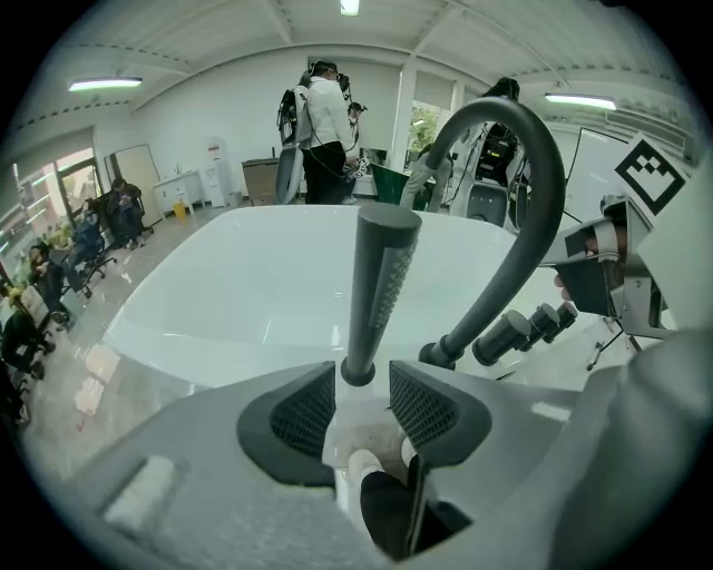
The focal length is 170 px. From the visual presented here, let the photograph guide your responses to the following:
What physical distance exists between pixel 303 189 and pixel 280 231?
91.18 inches

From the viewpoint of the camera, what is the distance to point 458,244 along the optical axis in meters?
0.813

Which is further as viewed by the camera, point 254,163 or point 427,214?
point 254,163

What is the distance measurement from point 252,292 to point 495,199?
150.3cm

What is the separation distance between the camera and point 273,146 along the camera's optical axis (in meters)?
2.158

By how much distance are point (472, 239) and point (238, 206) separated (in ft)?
10.871

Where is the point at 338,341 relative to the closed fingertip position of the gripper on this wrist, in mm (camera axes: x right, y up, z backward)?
(-99, -198, -577)

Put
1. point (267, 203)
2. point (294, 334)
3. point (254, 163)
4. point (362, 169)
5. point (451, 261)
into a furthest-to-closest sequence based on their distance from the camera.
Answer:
point (267, 203), point (254, 163), point (362, 169), point (451, 261), point (294, 334)

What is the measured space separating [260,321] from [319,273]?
13.85 inches

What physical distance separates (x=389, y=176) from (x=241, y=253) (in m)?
2.346

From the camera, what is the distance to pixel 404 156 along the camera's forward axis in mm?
2563

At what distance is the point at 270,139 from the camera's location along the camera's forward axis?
2.073m

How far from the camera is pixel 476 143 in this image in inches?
26.88

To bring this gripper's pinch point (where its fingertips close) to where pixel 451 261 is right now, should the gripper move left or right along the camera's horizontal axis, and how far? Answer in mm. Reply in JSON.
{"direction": "right", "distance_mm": 500}

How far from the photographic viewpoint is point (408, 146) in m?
2.580

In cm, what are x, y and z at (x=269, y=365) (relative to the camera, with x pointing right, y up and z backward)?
(-34.6, -32.1, -55.9)

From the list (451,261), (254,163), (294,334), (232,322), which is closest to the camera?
(232,322)

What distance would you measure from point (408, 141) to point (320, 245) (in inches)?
119.06

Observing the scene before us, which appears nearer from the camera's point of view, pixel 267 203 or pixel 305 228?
pixel 305 228

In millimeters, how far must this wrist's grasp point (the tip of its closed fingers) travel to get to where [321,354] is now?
598

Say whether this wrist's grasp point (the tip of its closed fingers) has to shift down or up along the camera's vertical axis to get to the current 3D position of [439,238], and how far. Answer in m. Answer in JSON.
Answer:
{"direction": "up", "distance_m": 0.275}

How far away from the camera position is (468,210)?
92.6 centimetres

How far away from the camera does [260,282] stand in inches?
28.56

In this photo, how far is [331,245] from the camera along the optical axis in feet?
2.500

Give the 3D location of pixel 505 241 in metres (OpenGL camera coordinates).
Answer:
(0.769, 0.217, -0.714)

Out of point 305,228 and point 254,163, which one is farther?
point 254,163

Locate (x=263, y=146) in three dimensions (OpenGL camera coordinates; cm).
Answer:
(-160.0, 226.6, -212.5)
